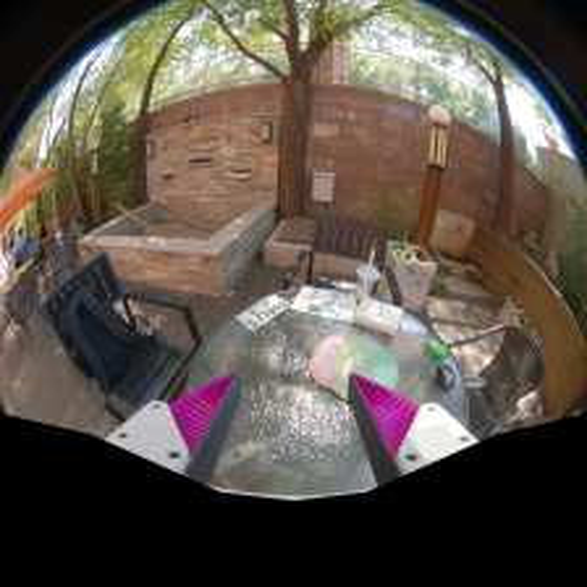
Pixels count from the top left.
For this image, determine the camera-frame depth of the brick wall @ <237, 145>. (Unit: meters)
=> 2.83
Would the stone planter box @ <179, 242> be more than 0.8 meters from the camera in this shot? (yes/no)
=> Yes
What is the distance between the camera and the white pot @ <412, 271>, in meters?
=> 1.78
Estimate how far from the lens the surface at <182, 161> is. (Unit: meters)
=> 3.04
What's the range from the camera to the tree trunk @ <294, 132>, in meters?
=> 2.54
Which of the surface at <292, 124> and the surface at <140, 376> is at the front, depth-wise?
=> surface at <140, 376>
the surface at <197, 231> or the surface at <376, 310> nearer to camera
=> surface at <376, 310>
